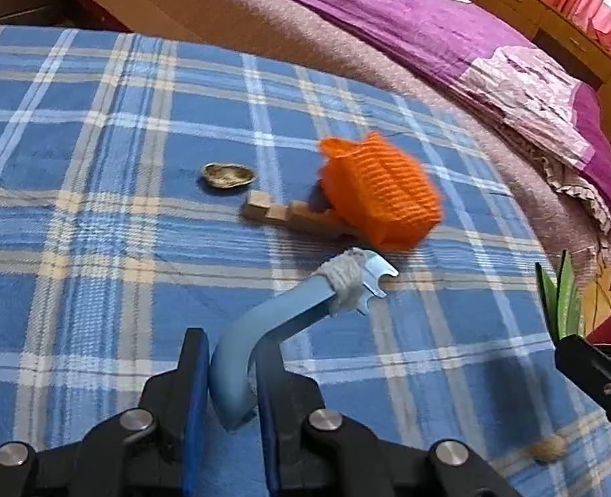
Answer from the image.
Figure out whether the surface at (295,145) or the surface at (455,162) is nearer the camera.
It looks like the surface at (295,145) is nearer.
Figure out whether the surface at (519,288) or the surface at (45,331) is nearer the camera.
It looks like the surface at (45,331) is nearer.
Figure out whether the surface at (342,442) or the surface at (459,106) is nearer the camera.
It looks like the surface at (342,442) is nearer.
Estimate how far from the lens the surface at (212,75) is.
Around 28.3 cm.
